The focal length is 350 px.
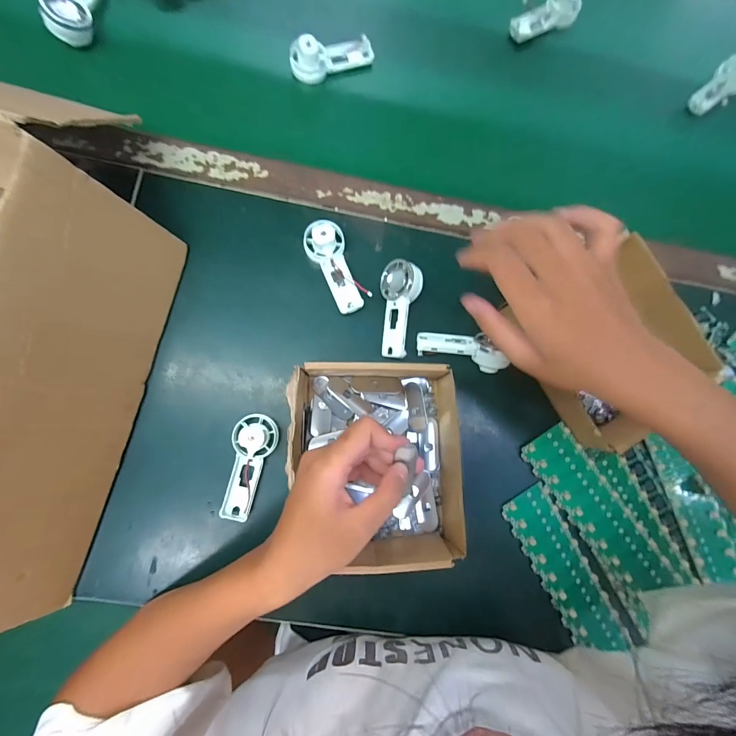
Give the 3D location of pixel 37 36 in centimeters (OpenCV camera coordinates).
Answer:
(-39.0, -39.1, 41.0)

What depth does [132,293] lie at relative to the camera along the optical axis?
29.6 cm

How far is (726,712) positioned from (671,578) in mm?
116

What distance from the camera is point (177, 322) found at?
336 mm

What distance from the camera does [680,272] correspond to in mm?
404

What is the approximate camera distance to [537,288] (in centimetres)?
21.7

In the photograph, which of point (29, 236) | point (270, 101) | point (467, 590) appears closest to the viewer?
point (29, 236)

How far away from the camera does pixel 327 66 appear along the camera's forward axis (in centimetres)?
38.7

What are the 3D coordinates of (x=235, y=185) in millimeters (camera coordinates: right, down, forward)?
(-137, -189, 360)

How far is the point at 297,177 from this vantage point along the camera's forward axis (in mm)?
370

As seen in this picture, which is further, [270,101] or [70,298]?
[270,101]

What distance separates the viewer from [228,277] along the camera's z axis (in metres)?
0.345

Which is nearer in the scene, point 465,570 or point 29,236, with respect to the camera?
point 29,236

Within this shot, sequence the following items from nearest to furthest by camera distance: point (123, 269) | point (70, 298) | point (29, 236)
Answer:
point (29, 236) < point (70, 298) < point (123, 269)

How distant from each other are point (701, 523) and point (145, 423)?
1.801ft

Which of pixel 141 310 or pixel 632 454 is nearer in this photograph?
pixel 141 310

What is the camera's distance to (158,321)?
12.82 inches

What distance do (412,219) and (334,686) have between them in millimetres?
417

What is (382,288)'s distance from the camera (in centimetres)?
34.9

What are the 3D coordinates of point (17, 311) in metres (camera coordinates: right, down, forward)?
(-0.224, -0.036, 0.222)

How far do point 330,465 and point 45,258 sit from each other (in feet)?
0.762

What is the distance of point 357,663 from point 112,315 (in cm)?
34.3

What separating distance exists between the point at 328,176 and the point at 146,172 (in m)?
0.183
